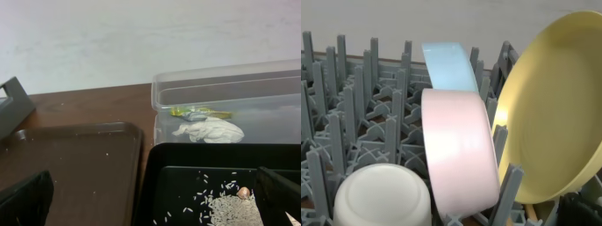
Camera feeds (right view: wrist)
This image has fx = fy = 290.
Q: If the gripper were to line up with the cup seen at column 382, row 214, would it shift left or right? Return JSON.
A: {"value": "left"}
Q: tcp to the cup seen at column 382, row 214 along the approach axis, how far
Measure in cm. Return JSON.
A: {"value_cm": 4.7}
